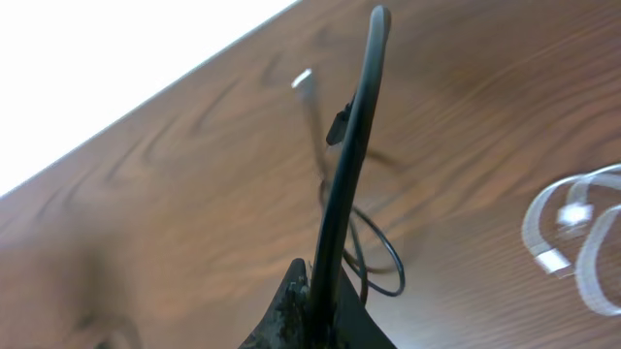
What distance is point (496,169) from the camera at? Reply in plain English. Point (496,169) sits about 31.1 cm away.
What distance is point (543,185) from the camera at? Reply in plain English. Point (543,185) sits about 29.2 cm away.
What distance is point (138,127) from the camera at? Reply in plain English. Point (138,127) sits about 53.5 cm away.
